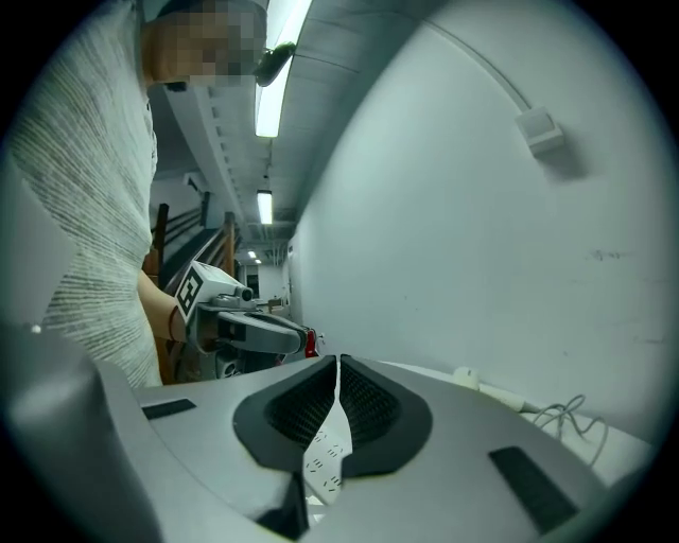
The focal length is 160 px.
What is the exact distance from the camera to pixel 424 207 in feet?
1.553

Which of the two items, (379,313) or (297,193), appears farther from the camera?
(297,193)

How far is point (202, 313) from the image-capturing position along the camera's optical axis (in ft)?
0.470

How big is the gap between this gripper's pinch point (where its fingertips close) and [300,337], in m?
0.064

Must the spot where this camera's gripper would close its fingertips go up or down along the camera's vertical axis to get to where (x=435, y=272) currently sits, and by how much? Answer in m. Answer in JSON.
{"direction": "up", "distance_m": 0.059}

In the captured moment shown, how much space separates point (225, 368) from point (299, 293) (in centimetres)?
247.0

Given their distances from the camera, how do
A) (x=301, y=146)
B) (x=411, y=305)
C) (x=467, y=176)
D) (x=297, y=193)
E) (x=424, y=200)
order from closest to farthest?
(x=467, y=176) → (x=424, y=200) → (x=411, y=305) → (x=301, y=146) → (x=297, y=193)

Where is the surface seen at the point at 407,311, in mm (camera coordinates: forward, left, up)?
(568, -258, -141)

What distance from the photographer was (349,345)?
104.0 cm

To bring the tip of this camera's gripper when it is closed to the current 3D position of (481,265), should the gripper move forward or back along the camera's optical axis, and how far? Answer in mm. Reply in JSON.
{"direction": "forward", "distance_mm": 218}

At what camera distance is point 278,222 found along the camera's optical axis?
9.911 feet

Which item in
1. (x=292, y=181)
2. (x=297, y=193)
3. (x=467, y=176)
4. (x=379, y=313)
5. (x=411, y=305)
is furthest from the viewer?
(x=297, y=193)

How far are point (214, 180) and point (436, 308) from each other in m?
2.426

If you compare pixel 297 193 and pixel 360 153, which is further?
pixel 297 193

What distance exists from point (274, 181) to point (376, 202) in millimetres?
2016

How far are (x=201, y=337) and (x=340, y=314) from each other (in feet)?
3.480

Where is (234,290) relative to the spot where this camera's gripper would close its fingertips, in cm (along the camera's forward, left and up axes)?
(9.8, 14.4, 3.0)

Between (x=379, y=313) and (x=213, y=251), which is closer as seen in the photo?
(x=379, y=313)

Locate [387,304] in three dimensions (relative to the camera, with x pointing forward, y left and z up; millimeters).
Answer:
(676, -210, -136)

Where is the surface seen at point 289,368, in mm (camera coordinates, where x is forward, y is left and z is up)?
(84, 30, -56)

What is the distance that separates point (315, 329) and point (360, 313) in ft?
3.584

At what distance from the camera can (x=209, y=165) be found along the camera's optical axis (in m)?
1.219

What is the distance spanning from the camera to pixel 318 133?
4.369 feet

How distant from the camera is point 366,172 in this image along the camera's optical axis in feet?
2.535

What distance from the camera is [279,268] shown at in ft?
13.354

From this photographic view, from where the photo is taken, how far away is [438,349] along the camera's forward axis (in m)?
0.434

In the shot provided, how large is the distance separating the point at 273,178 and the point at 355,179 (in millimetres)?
1701
